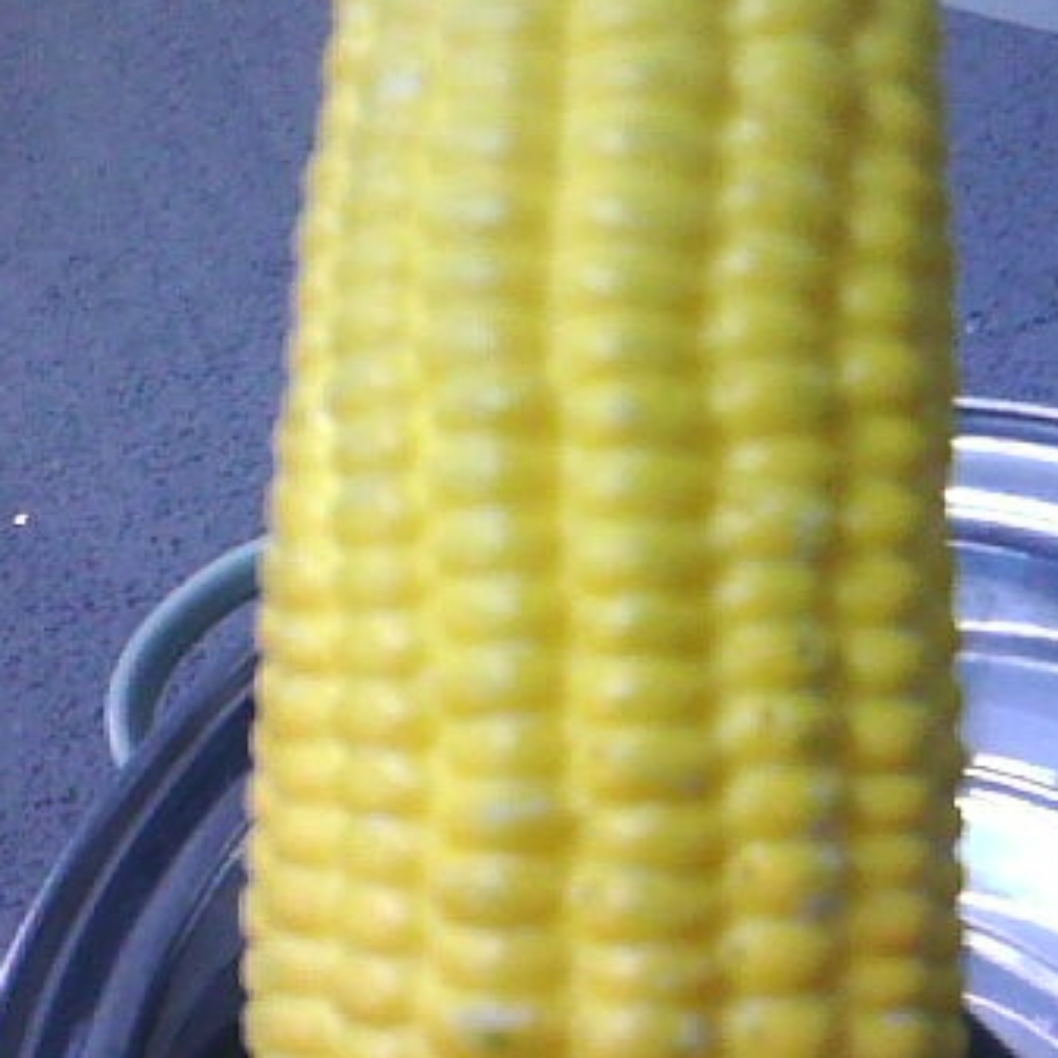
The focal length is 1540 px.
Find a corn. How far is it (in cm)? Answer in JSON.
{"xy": [604, 1021], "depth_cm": 8.1}
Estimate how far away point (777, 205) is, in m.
0.085
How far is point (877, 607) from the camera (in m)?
0.087
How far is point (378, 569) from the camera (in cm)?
8.4
